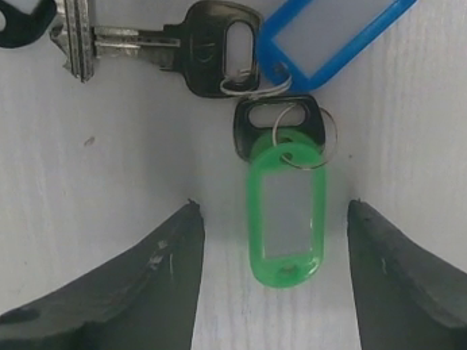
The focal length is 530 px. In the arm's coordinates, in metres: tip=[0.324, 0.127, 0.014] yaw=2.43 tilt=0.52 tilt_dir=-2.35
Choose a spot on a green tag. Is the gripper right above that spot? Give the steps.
Green tag: pixel (285, 193)
Where the gripper would land: (274, 211)
Offset right in the picture ≈ 0.003 m
Offset up in the picture ≈ 0.006 m
Picture right, in the arm's axes = (cos(yaw), sin(yaw)) = (cos(2.43), sin(2.43)) = (-0.757, 0.653)
Picture up, in the arm's axes = (-sin(yaw), cos(yaw)) = (-0.653, -0.757)
Move = offset right × picture right + offset up × picture up = 0.003 × (-0.757, 0.653) + 0.006 × (-0.653, -0.757) = (-0.006, -0.003) m
Target = tip + move = (0.324, 0.127) + (-0.006, -0.003) = (0.318, 0.124) m
Length of the move = √((-0.006)² + (-0.003)²) = 0.007 m
Lined up (within 0.02 m)? 0.007 < 0.02, so yes
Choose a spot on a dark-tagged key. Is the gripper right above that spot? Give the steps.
Dark-tagged key: pixel (246, 133)
Where the gripper would land: (274, 211)
Offset right in the picture ≈ -0.007 m
Offset up in the picture ≈ 0.024 m
Picture right, in the arm's axes = (cos(yaw), sin(yaw)) = (cos(2.43), sin(2.43)) = (-0.757, 0.653)
Picture up, in the arm's axes = (-sin(yaw), cos(yaw)) = (-0.653, -0.757)
Move = offset right × picture right + offset up × picture up = -0.007 × (-0.757, 0.653) + 0.024 × (-0.653, -0.757) = (-0.010, -0.023) m
Target = tip + move = (0.324, 0.127) + (-0.010, -0.023) = (0.314, 0.104) m
Length of the move = √((-0.010)² + (-0.023)²) = 0.025 m
Lined up (within 0.02 m)? 0.025 ≥ 0.02, so no
